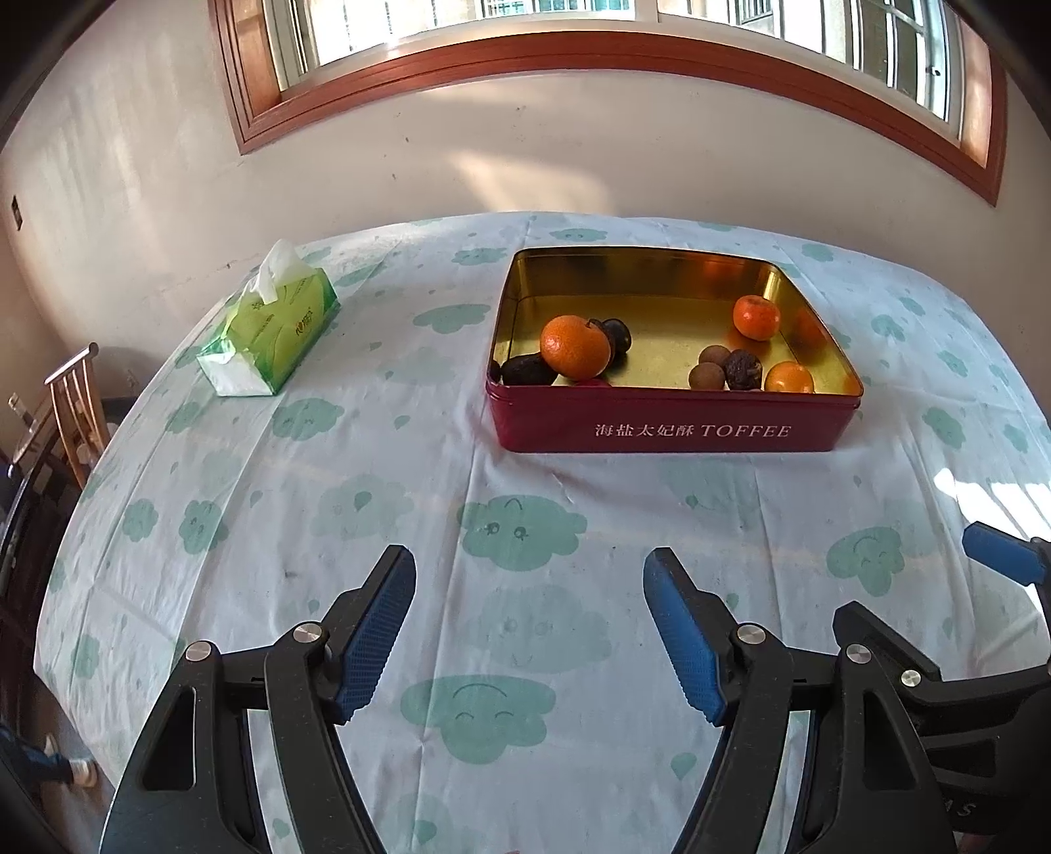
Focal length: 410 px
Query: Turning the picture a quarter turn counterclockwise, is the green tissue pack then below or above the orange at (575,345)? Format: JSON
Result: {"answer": "below"}
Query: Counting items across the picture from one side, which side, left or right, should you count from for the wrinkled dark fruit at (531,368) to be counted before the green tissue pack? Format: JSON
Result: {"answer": "right"}
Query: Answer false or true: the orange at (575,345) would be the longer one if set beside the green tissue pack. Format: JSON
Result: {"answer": "false"}
